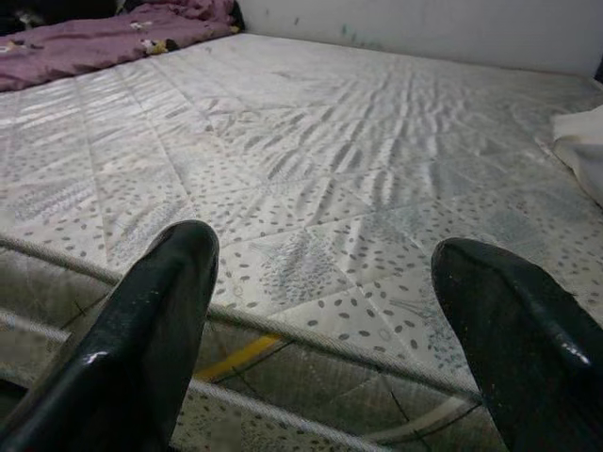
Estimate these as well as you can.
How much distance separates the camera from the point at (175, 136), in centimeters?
60.6 centimeters
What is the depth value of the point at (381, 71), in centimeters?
111.7 centimeters
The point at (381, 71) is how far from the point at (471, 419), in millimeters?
1039 millimeters
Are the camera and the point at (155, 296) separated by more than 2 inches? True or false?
true
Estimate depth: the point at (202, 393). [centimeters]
32.7 centimeters
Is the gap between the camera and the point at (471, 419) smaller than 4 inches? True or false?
false
